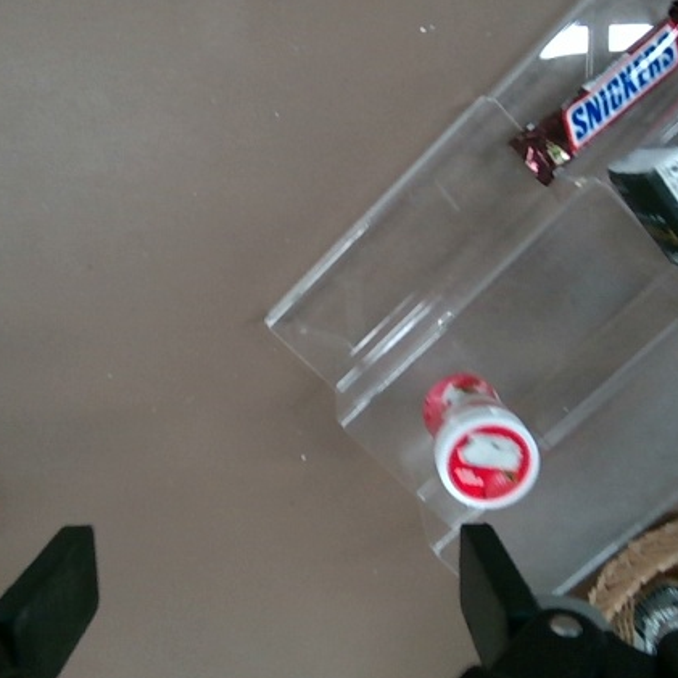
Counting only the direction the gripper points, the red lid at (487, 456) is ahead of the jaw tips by 179 mm.
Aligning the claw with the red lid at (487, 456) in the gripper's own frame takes 100 mm to the right and 46 mm down.
